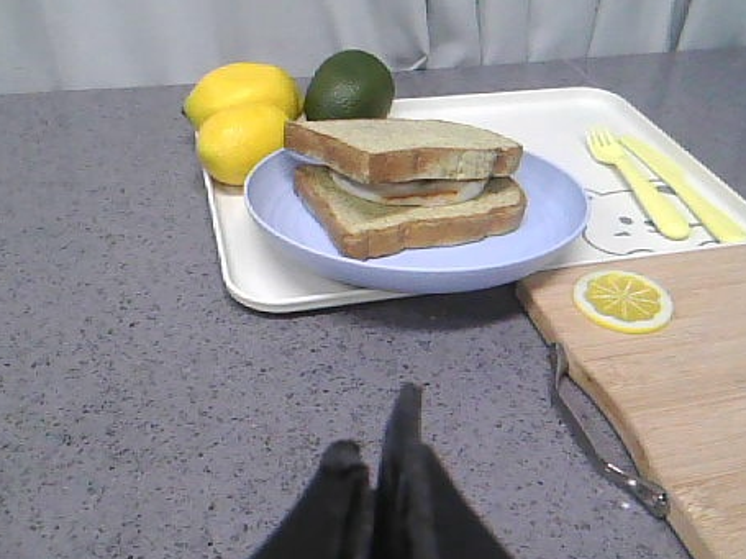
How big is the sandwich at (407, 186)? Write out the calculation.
Physical span ≈ 15.0 cm
Opposite edges: (298, 192), (516, 181)
Span in pixels = sqrt((516 - 298)^2 + (192 - 181)^2) = 218 px
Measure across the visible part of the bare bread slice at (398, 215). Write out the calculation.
Physical span ≈ 13.6 cm
Opposite edges: (311, 210), (519, 224)
Span in pixels = sqrt((519 - 311)^2 + (224 - 210)^2) = 208 px
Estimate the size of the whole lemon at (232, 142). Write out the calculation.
Physical span ≈ 6.7 cm
Opposite edges: (207, 168), (273, 104)
Span in pixels = sqrt((273 - 207)^2 + (168 - 104)^2) = 92 px
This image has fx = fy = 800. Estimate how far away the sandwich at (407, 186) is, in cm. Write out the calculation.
Depth = focal length * physical span / span in pixels = 800 * 15.0 / 218 = 55.0 cm
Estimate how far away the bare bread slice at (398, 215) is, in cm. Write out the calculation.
Depth = focal length * physical span / span in pixels = 800 * 13.6 / 208 = 52.3 cm
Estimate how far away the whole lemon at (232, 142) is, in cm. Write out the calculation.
Depth = focal length * physical span / span in pixels = 800 * 6.7 / 92 = 58.3 cm
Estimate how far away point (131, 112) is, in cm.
69.2
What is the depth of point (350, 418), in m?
0.418
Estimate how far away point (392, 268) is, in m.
0.434
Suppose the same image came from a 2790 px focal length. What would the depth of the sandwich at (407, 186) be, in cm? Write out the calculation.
Depth = focal length * physical span / span in pixels = 2790 * 15.0 / 218 = 192.0 cm
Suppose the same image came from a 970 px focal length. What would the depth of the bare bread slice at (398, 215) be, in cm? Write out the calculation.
Depth = focal length * physical span / span in pixels = 970 * 13.6 / 208 = 63.4 cm
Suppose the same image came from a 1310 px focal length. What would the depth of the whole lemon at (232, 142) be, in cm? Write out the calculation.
Depth = focal length * physical span / span in pixels = 1310 * 6.7 / 92 = 95.4 cm
